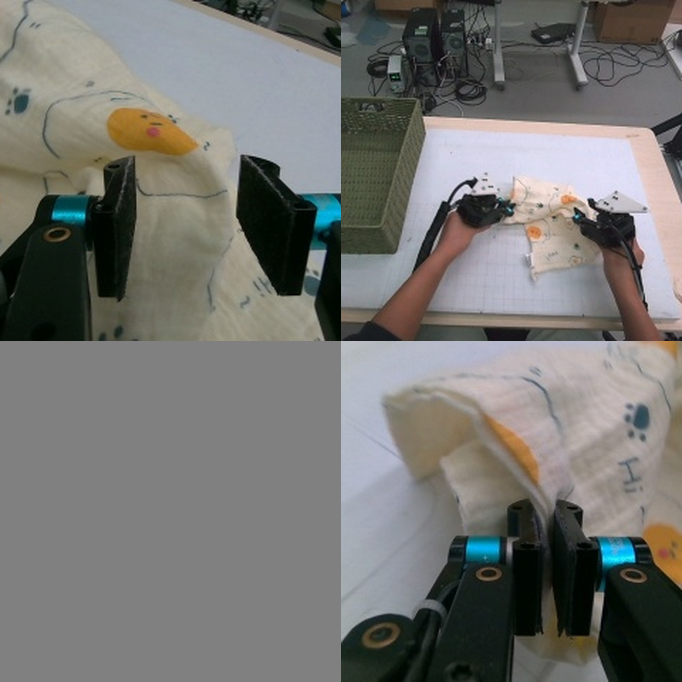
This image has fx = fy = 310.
Question: Say whether pixel 282,107 is located less than 12 cm from the camera that shot this.
Answer: No

Question: Depth to the cloth seen at 68,121, please. In cm, please.
Answer: 14.2

Question: Is pixel 299,287 or is pixel 27,284 the farther one from the camera?
Answer: pixel 299,287

Question: Give me the range from the camera to pixel 226,37. In cm, please.
Answer: 33.2

Question: What's the distance from my viewpoint to pixel 238,70 in cm?
Answer: 29.2

Question: For this image, determine the depth of pixel 318,41. In cm, please.
Answer: 189.8

Question: Say whether pixel 150,16 is located less than 14 cm from the camera that shot this.
Answer: No

